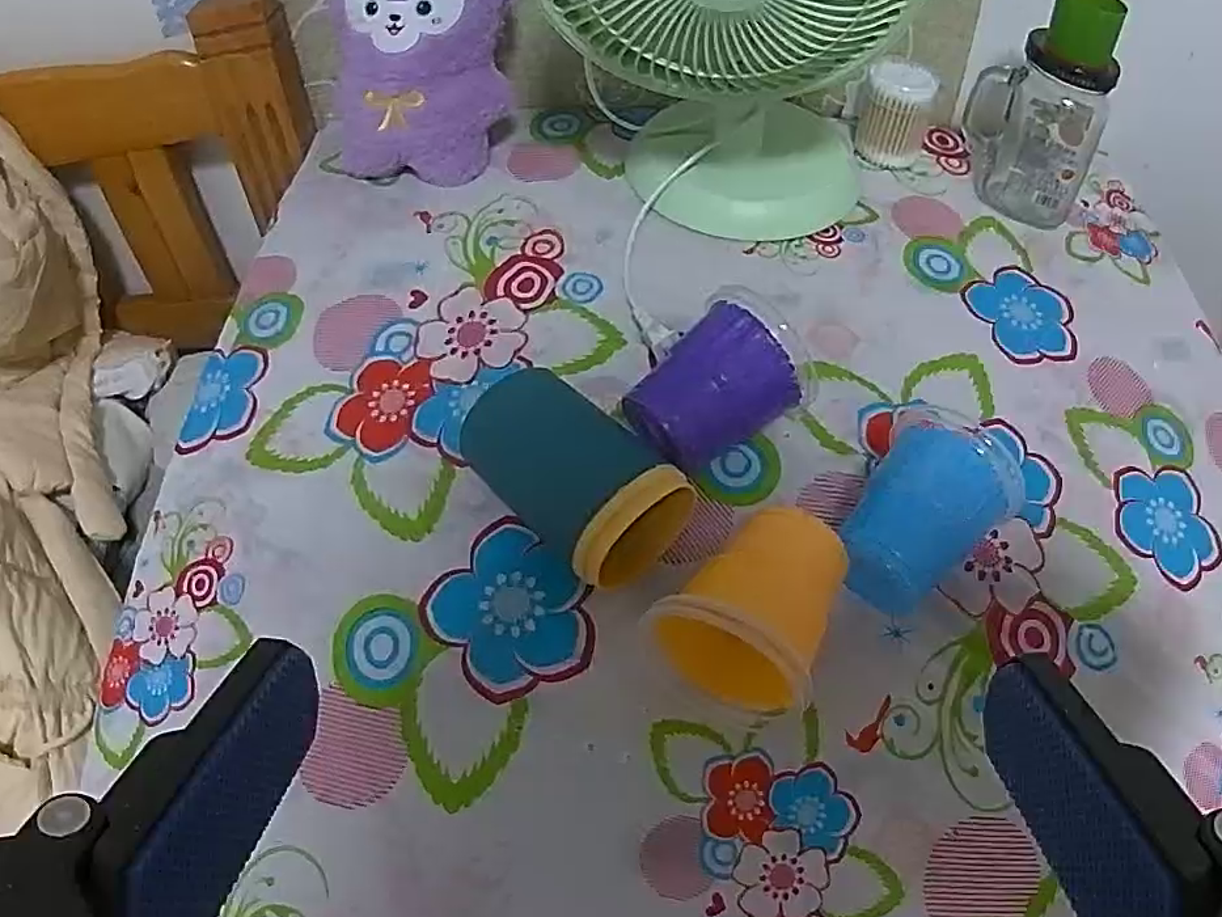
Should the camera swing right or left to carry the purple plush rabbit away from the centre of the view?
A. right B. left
A
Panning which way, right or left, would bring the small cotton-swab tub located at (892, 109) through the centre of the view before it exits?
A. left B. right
B
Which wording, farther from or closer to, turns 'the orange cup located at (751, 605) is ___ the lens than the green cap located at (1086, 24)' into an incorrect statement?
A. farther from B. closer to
A
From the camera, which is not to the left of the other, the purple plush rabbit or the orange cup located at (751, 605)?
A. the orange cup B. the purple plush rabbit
A
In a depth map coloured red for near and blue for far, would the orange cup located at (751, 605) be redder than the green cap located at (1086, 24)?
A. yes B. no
A
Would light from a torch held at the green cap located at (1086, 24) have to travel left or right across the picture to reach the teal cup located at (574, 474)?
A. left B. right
A
